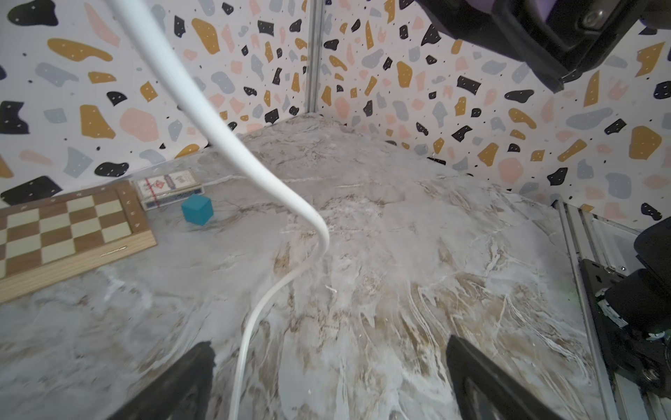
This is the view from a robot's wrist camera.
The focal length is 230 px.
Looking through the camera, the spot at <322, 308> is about 286 millimetres away.
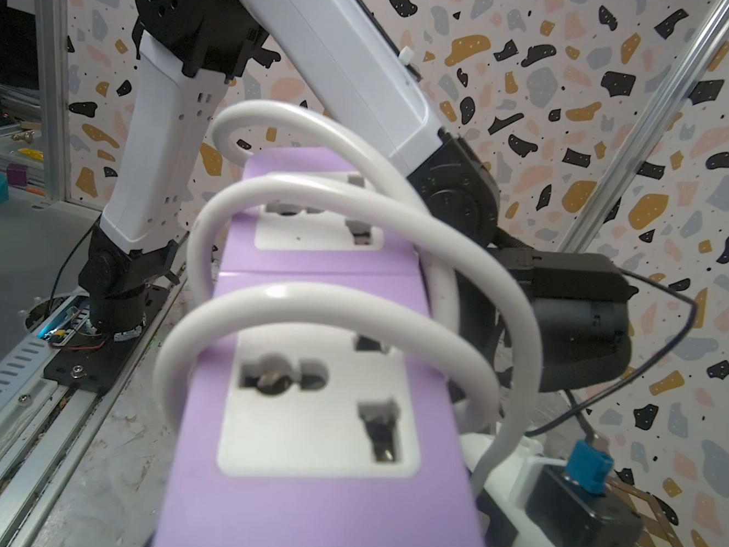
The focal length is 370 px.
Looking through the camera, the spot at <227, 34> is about 279 millimetres away.
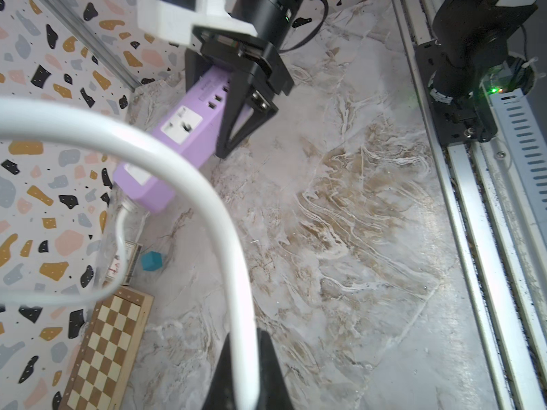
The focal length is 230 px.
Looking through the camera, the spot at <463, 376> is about 311 millimetres away.
